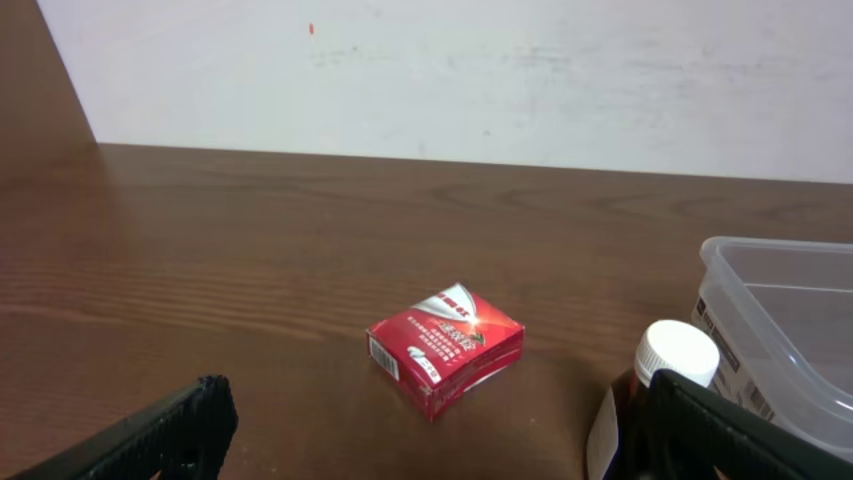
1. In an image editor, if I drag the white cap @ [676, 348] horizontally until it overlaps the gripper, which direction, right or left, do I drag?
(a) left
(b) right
a
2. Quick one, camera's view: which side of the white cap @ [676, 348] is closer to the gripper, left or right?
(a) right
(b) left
b
